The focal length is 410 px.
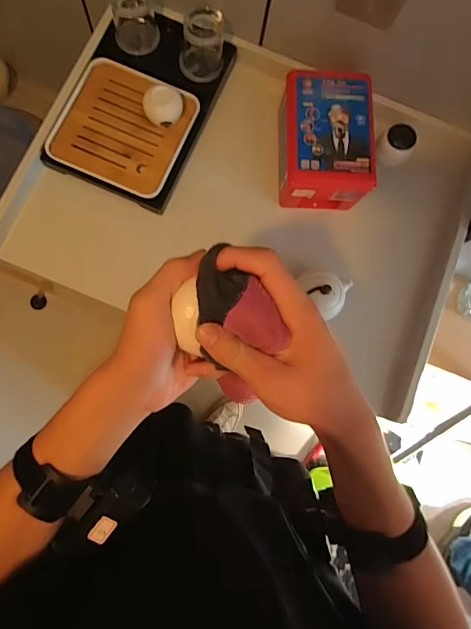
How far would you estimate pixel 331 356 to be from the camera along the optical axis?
0.954 feet

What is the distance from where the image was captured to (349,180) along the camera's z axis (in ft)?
2.071

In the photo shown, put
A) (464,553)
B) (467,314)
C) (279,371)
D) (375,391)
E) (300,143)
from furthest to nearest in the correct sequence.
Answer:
(464,553)
(467,314)
(375,391)
(300,143)
(279,371)

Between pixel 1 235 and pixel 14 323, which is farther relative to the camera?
pixel 14 323

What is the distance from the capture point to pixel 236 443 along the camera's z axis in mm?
564

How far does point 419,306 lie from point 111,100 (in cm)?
63.1

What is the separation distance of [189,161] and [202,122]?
0.237ft

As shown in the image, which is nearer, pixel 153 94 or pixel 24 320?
pixel 153 94

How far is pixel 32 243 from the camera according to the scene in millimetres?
673

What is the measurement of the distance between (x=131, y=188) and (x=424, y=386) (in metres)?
1.374

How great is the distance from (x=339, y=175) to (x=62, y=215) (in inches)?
18.21

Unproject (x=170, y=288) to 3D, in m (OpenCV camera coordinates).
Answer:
(-0.047, -0.019, 0.288)

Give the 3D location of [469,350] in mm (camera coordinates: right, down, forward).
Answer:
(475, 70, 866)

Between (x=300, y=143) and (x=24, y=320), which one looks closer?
(x=300, y=143)

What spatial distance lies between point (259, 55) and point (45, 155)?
41.1 cm

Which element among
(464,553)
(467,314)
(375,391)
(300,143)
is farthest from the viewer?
(464,553)

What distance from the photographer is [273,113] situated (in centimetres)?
72.0

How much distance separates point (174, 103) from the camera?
643 millimetres

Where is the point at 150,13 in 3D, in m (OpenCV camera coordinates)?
(-0.139, -0.489, 0.645)

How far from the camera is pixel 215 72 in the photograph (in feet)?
2.303

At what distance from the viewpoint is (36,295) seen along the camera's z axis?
1.410m

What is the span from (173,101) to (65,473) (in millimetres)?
572

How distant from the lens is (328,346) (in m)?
0.290
